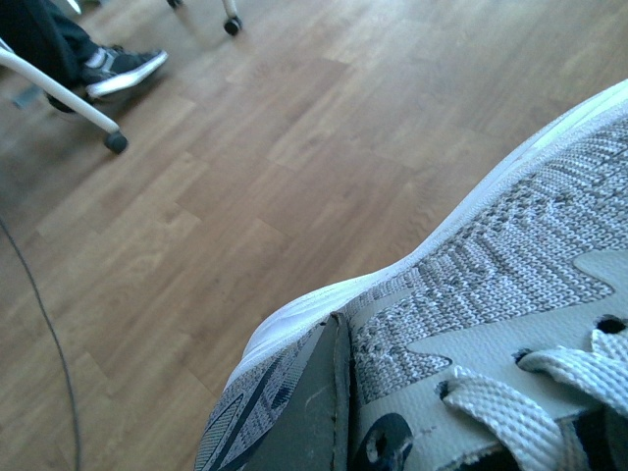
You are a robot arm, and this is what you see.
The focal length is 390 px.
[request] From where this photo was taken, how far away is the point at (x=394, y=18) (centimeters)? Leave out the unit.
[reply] 106.1
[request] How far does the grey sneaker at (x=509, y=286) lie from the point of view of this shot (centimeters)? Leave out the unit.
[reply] 7.9
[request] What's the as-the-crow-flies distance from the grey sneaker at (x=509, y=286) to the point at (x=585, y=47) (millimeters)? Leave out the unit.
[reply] 965
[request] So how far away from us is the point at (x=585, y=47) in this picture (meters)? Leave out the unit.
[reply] 0.790
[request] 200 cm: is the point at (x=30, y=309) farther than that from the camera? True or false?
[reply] False
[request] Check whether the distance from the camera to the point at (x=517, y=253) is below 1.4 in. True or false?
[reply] False
